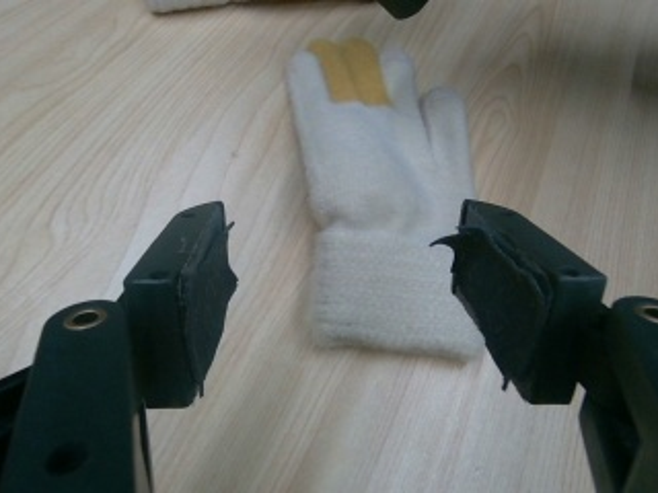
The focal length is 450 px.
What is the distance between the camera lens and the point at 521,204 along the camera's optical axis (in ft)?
0.807

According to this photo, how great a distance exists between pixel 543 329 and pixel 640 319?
0.045ft

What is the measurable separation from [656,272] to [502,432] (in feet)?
0.424

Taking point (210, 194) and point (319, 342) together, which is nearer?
point (319, 342)

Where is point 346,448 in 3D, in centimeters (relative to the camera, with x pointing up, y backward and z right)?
(-7.8, -17.1, 0.7)

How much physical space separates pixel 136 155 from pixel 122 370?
187 millimetres

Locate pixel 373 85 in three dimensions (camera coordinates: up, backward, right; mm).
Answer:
(92, -255, 25)

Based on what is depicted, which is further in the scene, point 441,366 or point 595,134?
point 595,134

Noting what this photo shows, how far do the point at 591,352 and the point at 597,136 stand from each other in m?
0.256

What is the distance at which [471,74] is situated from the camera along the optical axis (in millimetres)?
297

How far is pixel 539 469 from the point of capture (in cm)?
17.9

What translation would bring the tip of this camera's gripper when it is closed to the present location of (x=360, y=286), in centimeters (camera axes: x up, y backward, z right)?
(-0.9, -7.5, 0.8)

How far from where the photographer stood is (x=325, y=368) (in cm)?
18.5

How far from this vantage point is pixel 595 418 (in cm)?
7.3

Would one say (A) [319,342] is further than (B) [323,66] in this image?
No

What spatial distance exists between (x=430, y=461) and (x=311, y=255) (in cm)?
9.9

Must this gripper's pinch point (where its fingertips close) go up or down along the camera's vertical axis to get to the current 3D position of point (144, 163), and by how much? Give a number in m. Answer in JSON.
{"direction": "up", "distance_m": 0.050}

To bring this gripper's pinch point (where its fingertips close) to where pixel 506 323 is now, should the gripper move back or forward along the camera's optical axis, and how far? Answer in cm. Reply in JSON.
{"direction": "back", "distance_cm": 2.6}

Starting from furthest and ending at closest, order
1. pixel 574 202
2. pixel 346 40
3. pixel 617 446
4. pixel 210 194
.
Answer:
pixel 346 40, pixel 574 202, pixel 210 194, pixel 617 446

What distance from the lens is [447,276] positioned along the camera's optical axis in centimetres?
19.6

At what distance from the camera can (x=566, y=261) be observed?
0.263ft

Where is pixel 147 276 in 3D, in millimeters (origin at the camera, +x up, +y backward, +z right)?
(-5, -77, -32)

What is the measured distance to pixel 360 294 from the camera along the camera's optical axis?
0.617 ft

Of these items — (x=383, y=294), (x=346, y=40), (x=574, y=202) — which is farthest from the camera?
(x=346, y=40)

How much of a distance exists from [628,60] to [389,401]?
0.314 m

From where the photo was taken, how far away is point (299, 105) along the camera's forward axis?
24.4 centimetres

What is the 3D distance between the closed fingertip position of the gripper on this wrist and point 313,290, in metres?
0.079
